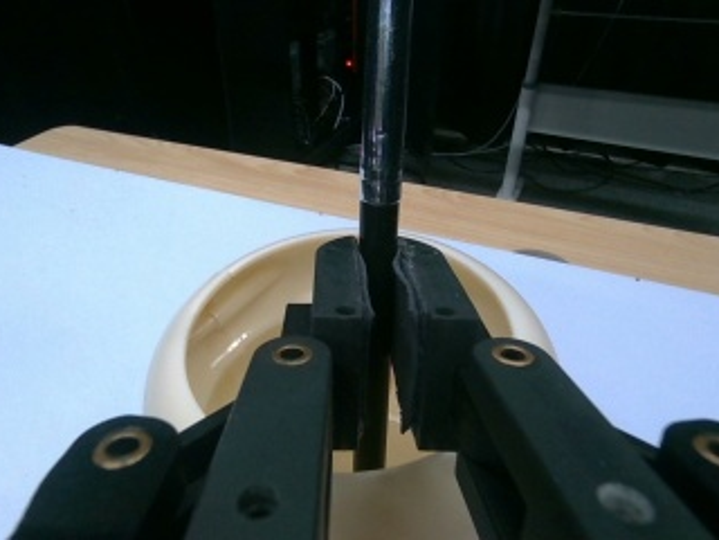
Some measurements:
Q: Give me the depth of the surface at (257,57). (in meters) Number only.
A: 1.364
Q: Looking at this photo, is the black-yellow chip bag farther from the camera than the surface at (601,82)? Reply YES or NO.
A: not found
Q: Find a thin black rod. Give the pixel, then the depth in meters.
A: (383,111), 0.090 m
